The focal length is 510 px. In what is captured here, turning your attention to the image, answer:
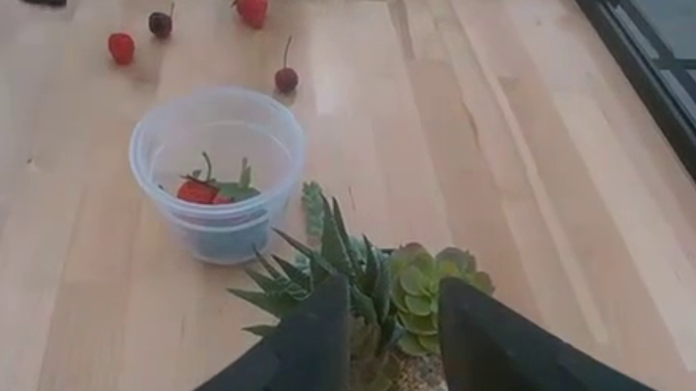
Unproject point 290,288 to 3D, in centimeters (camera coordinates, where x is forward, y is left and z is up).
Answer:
(24.6, 2.8, -4.6)

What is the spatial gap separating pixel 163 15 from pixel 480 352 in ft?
1.686

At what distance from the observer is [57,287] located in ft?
1.094

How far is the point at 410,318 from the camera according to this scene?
266mm

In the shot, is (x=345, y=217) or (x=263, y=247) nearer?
(x=263, y=247)

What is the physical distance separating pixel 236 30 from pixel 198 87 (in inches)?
3.74

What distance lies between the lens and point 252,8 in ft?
1.732

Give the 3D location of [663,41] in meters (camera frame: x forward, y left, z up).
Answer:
(2.431, -1.476, 0.714)

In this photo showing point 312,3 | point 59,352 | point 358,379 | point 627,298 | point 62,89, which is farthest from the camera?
point 312,3

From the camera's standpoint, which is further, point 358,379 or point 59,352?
point 59,352

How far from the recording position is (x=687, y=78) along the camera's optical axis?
89.05 inches

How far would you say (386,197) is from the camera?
0.415m

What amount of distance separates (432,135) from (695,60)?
8.150 ft

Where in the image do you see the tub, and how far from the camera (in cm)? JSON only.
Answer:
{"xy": [215, 168], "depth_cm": 37.8}

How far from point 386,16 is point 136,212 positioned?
35.3 centimetres

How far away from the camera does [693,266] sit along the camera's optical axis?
0.404 m

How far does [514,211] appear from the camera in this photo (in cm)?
42.0

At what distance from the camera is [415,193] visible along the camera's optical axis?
0.420m
